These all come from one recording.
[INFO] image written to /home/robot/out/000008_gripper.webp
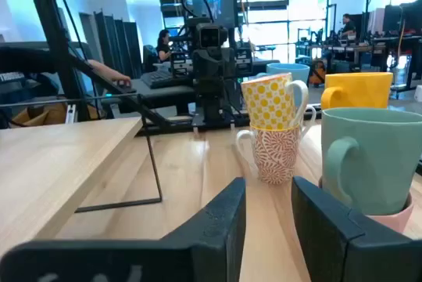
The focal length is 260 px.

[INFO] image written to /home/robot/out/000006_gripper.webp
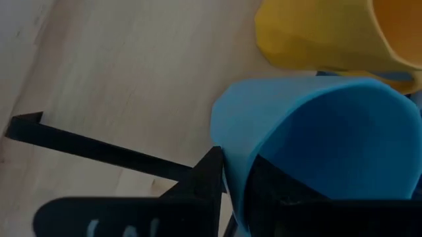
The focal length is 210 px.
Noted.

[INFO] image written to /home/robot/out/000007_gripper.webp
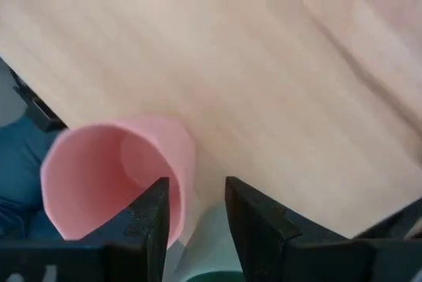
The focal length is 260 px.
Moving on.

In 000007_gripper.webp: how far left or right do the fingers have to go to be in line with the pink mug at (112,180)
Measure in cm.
6.4 to the left
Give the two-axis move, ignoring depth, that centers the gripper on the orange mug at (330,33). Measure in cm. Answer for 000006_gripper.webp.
5.6 to the right, 6.1 up
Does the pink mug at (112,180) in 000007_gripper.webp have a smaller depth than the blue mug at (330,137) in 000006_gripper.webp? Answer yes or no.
No
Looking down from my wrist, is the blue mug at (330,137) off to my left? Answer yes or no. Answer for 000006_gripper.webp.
No
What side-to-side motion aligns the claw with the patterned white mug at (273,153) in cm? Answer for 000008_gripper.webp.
3.1 to the right
